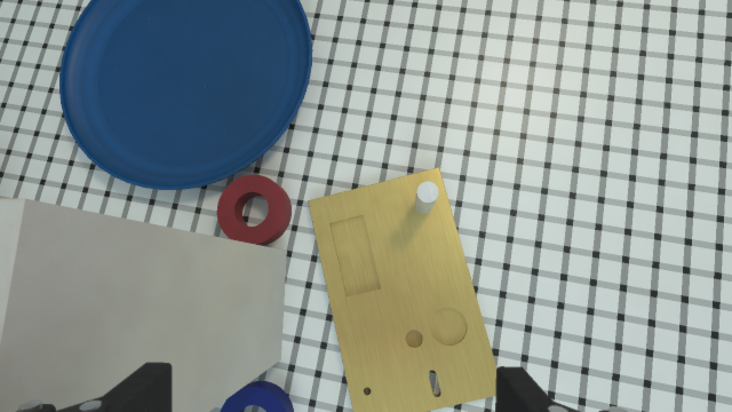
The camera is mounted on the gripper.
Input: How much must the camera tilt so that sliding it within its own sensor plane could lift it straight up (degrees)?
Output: 79°
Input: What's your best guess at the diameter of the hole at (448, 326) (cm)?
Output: 3 cm
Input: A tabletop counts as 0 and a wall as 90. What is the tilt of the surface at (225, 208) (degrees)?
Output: 0°
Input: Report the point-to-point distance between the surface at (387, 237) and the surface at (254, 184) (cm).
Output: 13 cm
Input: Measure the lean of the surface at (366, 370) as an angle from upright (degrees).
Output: 90°
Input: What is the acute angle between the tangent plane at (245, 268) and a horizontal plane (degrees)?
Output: 90°
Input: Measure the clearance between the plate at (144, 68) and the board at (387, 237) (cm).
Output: 6 cm
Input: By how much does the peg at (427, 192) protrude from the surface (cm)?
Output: 6 cm
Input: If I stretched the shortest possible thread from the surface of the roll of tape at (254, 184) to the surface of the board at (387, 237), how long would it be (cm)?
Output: 2 cm
